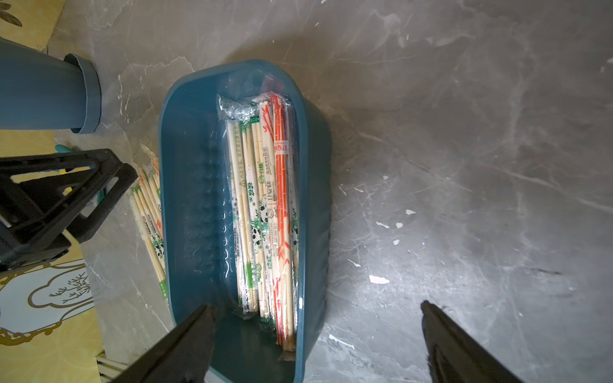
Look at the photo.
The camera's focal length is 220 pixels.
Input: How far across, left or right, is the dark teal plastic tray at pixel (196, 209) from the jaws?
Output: left by 4.8 inches
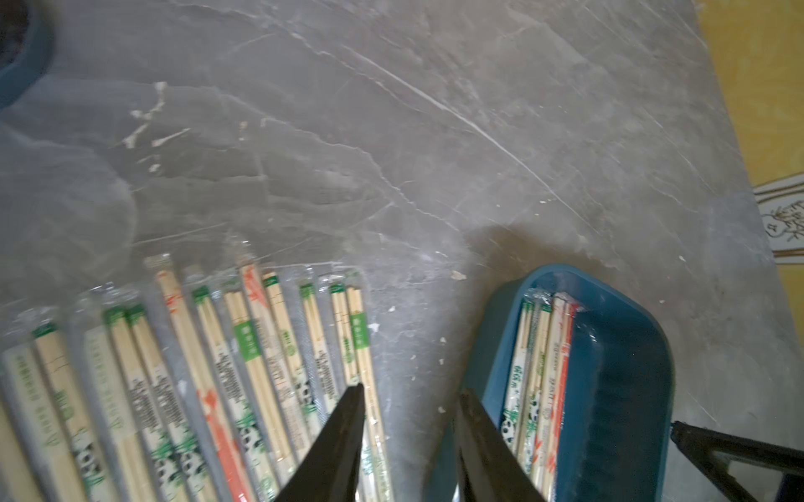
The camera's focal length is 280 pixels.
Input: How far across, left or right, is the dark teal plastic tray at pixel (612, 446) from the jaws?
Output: right by 7.4 inches
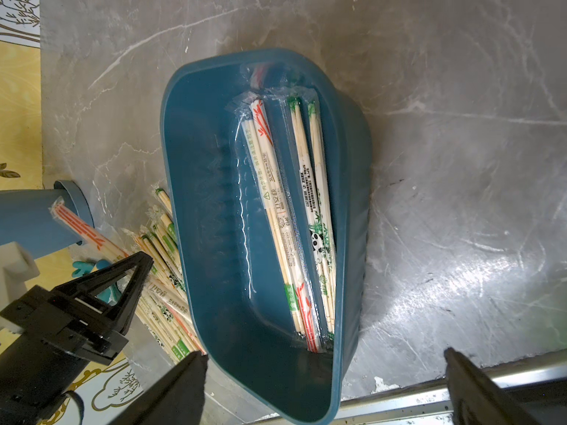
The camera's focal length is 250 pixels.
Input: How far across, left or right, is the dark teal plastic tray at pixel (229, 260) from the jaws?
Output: left by 3.5 inches
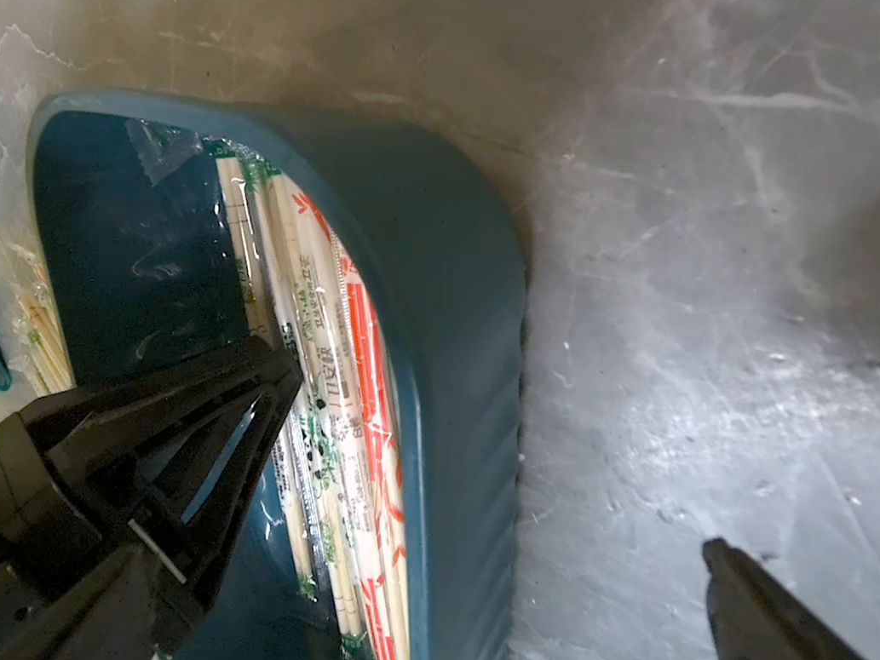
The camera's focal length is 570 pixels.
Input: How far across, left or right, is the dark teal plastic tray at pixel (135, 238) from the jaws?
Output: left by 4.1 inches
